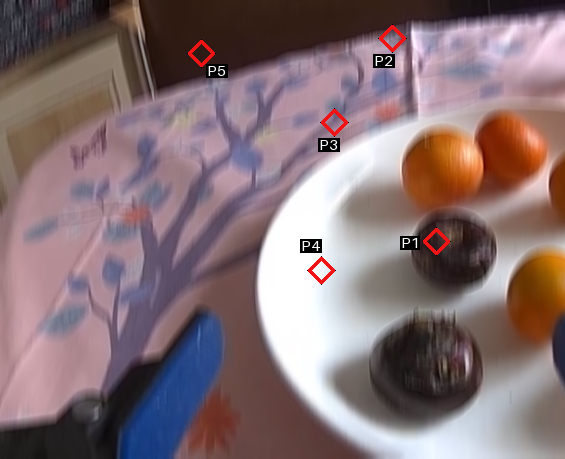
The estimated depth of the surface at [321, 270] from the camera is 231 millimeters.
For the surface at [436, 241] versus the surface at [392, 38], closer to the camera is the surface at [436, 241].
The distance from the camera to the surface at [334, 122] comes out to 382 millimeters.
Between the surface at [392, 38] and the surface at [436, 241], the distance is 398 millimeters.
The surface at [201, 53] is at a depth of 1058 millimeters.
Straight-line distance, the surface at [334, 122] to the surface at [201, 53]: 801 millimeters.
